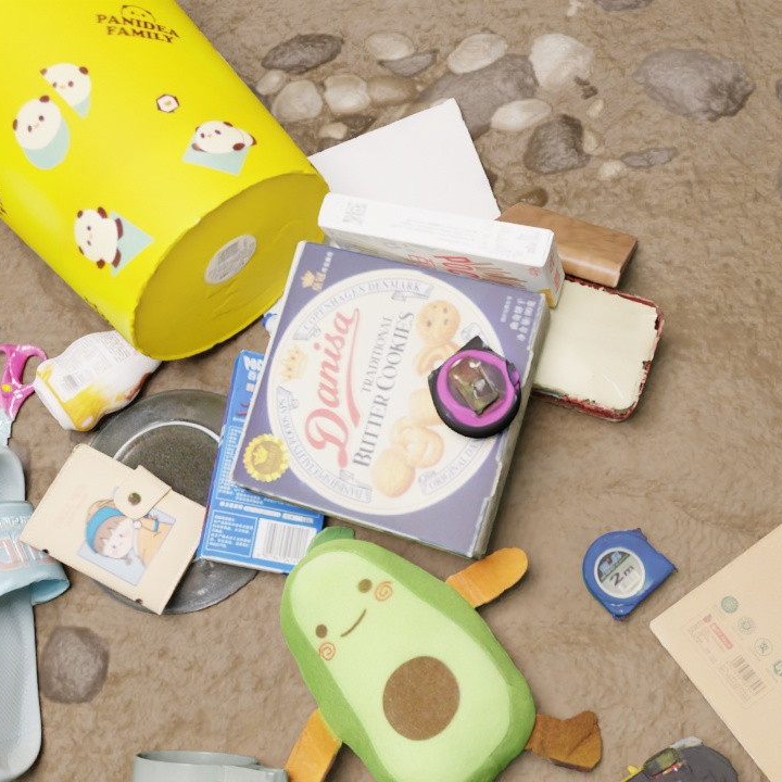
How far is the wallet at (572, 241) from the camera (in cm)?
74.2
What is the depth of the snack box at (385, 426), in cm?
68.6
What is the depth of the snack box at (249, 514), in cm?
74.3
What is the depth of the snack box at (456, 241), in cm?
67.8
